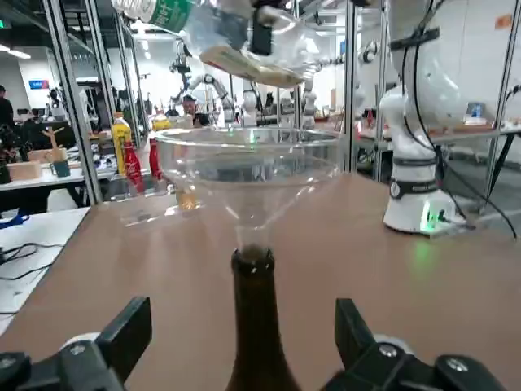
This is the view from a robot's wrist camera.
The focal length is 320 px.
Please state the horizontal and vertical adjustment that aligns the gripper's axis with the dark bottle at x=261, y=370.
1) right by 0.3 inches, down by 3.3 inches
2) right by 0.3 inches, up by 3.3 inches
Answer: 1) right by 0.3 inches, down by 3.3 inches
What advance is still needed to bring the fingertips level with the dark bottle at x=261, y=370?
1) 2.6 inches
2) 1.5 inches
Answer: 1) 2.6 inches
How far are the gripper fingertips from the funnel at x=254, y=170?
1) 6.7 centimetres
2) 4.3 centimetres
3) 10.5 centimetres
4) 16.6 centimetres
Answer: 1) 6.7 centimetres
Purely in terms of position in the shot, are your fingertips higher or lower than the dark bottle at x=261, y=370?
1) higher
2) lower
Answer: 1) higher
